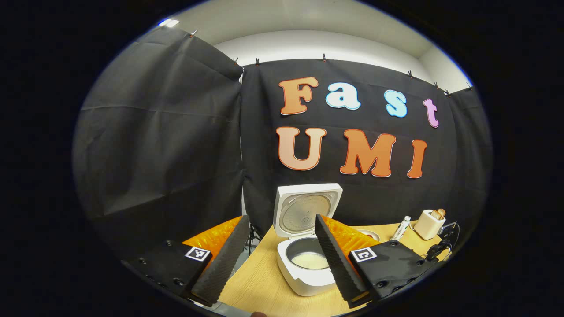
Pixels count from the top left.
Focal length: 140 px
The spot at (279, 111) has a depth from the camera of 0.924 m.
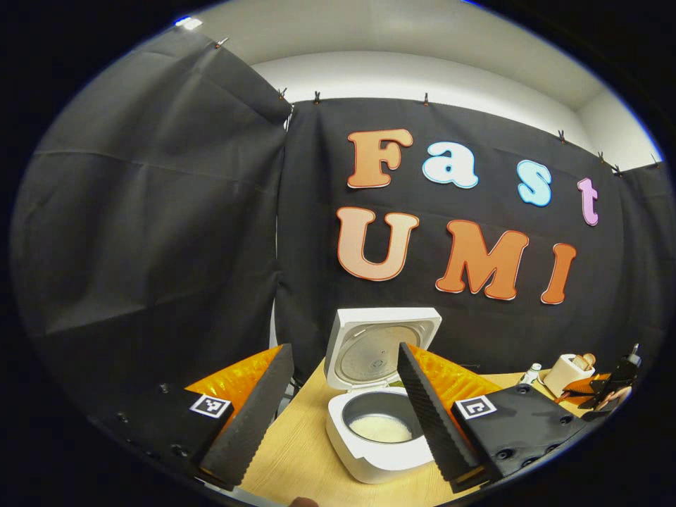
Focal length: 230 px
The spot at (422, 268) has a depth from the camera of 0.819 m.
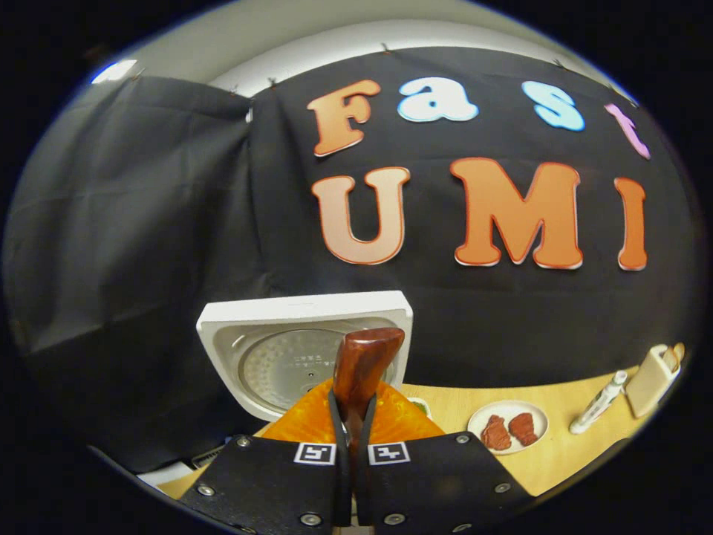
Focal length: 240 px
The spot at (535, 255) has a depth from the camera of 0.486 m.
